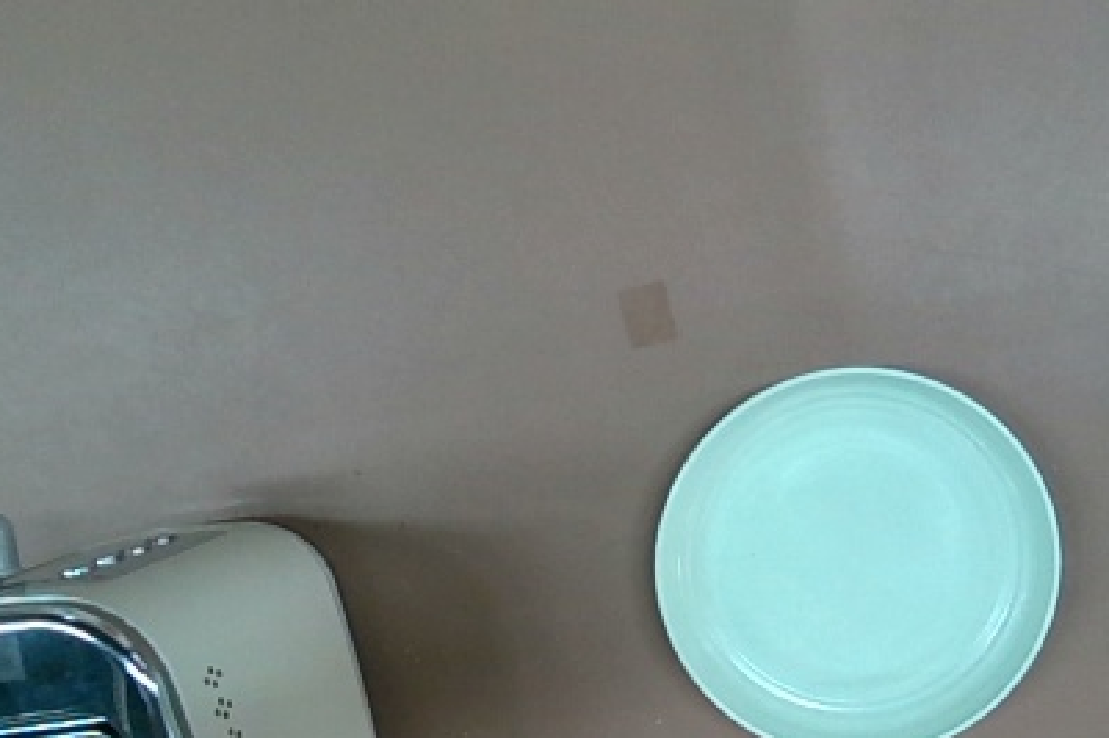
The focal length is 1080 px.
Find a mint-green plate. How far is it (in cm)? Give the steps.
Location: (858, 534)
Endpoints: (656, 563), (1060, 563)
Size in pixels = 1060 - 656 = 404 px
Real size ~ 20.0 cm
Distance = focal length * real size / size in pixels = 1080 * 20.0 / 404 = 53.5 cm
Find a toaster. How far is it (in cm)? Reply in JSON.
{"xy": [145, 700], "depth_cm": 39.1}
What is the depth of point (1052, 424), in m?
0.536
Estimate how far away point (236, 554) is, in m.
0.493
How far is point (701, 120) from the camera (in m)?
0.519
